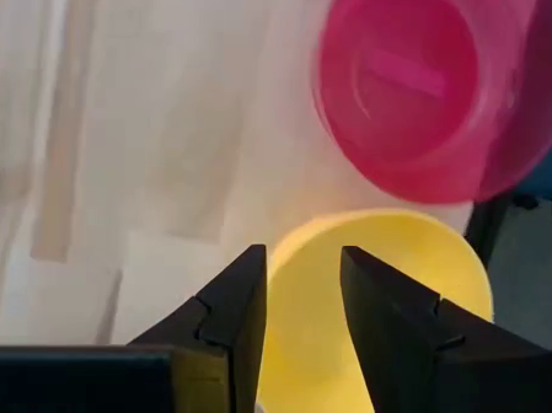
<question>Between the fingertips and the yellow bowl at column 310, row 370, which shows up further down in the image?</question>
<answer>the yellow bowl at column 310, row 370</answer>
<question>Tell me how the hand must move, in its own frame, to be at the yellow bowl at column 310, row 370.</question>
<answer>14 millimetres right / 105 millimetres down / 71 millimetres forward</answer>
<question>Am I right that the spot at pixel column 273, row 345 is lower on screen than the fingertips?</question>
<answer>yes</answer>
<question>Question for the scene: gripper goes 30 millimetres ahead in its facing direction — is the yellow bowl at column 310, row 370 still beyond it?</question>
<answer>yes</answer>
